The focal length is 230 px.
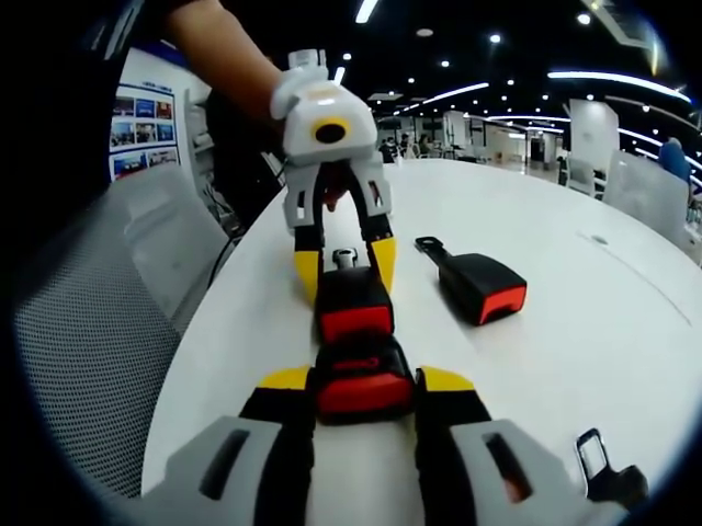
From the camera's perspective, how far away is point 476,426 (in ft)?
0.175

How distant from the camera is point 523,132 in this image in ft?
13.259

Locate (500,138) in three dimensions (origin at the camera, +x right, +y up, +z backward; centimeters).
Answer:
(363.7, 336.0, -443.5)

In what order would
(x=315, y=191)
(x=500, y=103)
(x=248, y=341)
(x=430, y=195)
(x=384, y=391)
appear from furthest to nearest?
(x=500, y=103) → (x=430, y=195) → (x=315, y=191) → (x=248, y=341) → (x=384, y=391)

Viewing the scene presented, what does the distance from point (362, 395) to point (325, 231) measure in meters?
0.286

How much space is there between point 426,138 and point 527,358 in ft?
20.163

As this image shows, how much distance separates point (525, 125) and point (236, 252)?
6.846 meters

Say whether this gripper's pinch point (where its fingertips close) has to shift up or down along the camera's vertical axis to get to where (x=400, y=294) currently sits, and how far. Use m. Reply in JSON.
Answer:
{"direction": "up", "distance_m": 0.040}

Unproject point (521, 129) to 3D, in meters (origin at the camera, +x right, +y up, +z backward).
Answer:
(4.195, 3.606, -4.060)

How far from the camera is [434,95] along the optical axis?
4.583 m

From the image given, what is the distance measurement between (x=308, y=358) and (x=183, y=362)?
11.3cm

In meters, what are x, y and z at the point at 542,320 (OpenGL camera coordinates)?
(0.149, -0.042, -0.142)

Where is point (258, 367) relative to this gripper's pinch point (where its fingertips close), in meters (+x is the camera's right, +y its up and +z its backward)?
(-0.074, -0.007, -0.015)

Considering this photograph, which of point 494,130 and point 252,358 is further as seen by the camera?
point 494,130

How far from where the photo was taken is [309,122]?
14.1cm

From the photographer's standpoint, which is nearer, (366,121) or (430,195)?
(366,121)

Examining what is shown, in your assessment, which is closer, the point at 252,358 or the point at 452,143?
the point at 252,358

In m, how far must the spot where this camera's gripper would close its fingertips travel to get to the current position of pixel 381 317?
0.037

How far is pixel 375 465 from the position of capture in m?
0.081

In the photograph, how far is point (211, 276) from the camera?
10.52 inches

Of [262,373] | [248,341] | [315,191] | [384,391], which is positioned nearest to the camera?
[384,391]

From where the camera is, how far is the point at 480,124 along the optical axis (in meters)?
4.579

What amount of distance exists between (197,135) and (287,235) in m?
2.415

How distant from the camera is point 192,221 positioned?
27.3 cm

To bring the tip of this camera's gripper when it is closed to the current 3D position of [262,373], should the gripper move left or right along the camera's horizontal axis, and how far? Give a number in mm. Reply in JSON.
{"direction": "left", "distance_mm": 69}

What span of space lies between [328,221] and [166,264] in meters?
0.272

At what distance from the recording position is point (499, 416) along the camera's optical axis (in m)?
0.090
